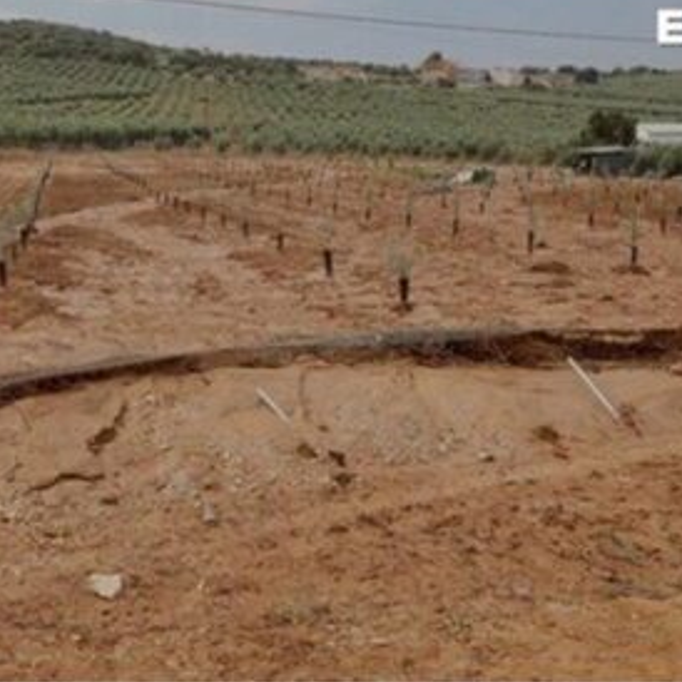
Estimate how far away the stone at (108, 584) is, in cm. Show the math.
Opposite edges: (86, 585), (124, 585)
Physical span: about 14.7 cm
Span in pixels = 124 - 86 = 38 px
Focal length: about 1080 px
Distance from the camera = focal length * physical span / span in pixels = 1080 * 14.7 / 38 = 417.8 cm
